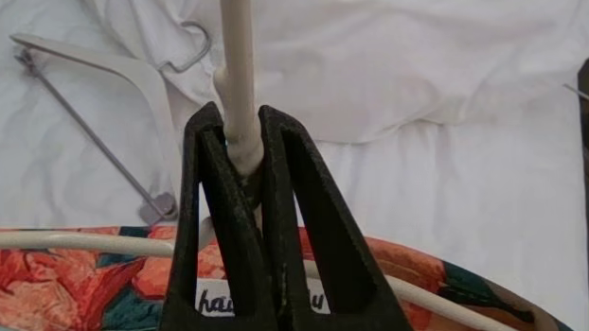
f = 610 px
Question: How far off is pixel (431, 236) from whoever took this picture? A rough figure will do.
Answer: The distance between the lens and pixel (431, 236) is 885 mm.

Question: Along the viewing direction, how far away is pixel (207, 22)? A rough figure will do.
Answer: The camera depth at pixel (207, 22) is 896 mm.

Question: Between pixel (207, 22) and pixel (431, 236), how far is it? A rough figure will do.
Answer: Between pixel (431, 236) and pixel (207, 22), the distance is 442 mm.

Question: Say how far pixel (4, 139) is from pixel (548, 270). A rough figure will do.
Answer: From pixel (4, 139) to pixel (548, 270) it is 789 mm.

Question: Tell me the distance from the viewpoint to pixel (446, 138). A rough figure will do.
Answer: The distance between the lens and pixel (446, 138) is 1004 mm.

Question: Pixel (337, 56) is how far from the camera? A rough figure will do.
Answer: The estimated depth of pixel (337, 56) from the camera is 861 mm.

